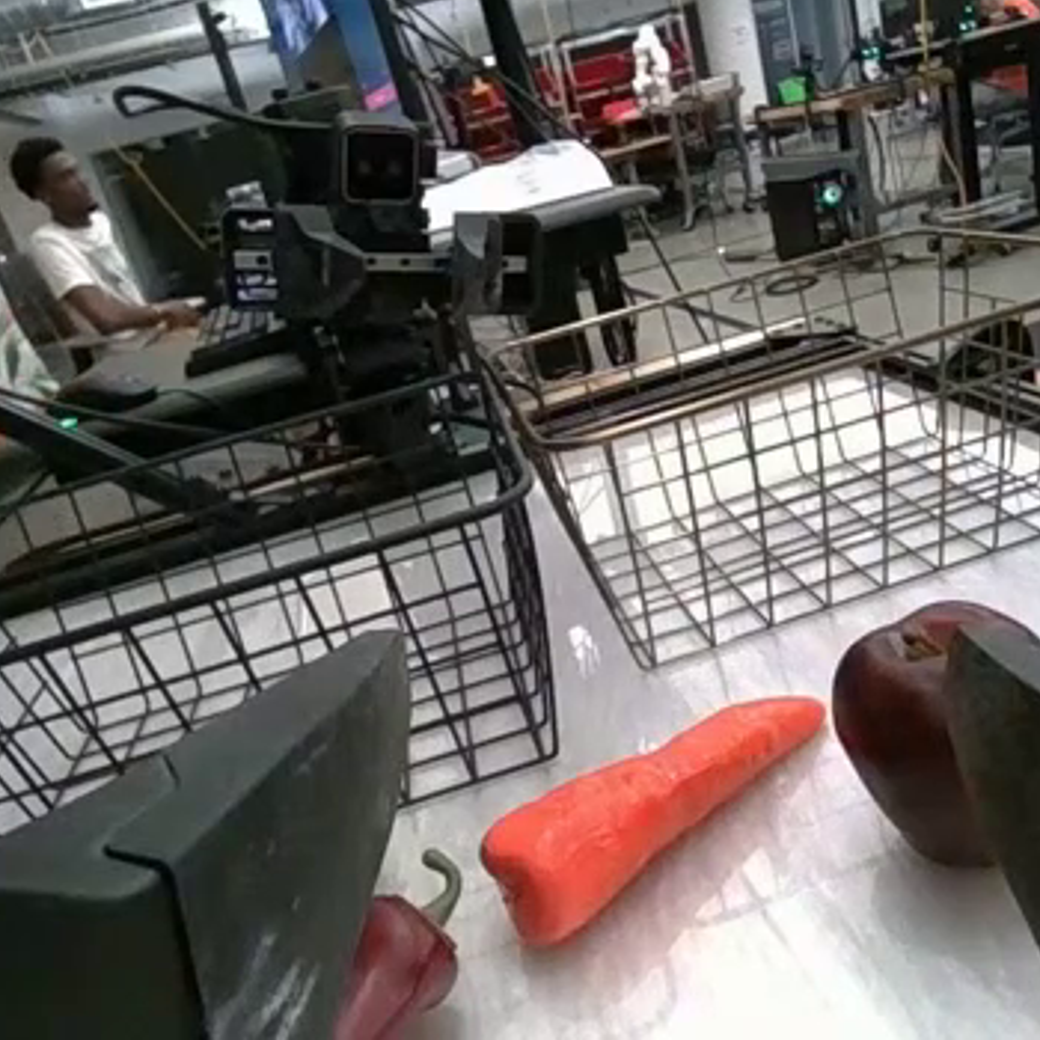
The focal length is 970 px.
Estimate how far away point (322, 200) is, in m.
0.60
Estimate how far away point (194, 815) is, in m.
0.07
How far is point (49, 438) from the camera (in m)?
0.73
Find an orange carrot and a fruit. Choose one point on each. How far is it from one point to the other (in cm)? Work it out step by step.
Orange carrot: pixel (572, 845), depth ≈ 30.0 cm
Fruit: pixel (889, 678), depth ≈ 28.5 cm
Gap in the image plane ≈ 10.9 cm
Depth gap = 30.0 − 28.5 = 1.5 cm
Straight-line distance = √(gap in the image plane² + depth gap²) = √(10.9² + 1.5²) = 11.0 cm
